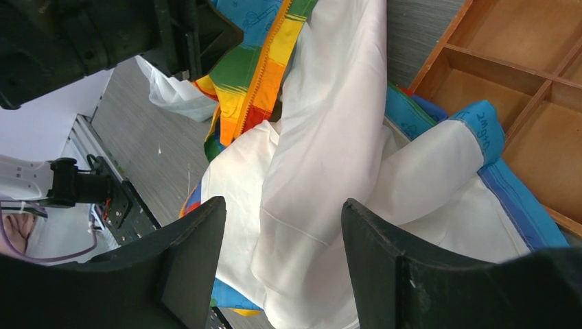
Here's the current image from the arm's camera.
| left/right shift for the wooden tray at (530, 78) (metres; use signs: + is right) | 0.195 |
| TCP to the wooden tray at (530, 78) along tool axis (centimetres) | 12.0 |
